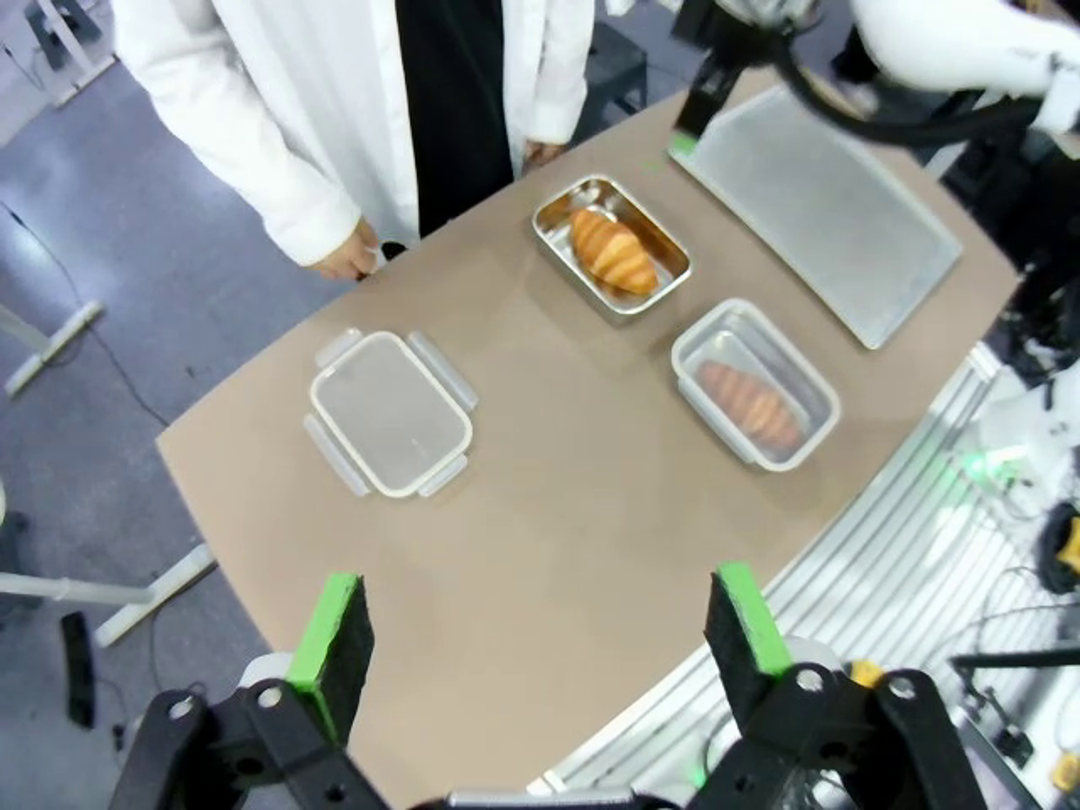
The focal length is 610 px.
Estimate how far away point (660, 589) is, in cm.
63.9
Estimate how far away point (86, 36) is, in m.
2.171
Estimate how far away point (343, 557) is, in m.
0.643
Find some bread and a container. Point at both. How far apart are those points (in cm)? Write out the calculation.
Bread: pixel (610, 252), depth ≈ 71.3 cm
Container: pixel (733, 336), depth ≈ 72.4 cm
Gap across the image ≈ 18.2 cm
Depth gap = 72.4 - 71.3 = 1.1 cm
Straight-line distance = √(gap across the image² + depth gap²) = √(18.2² + 1.1²) = 18.2 cm
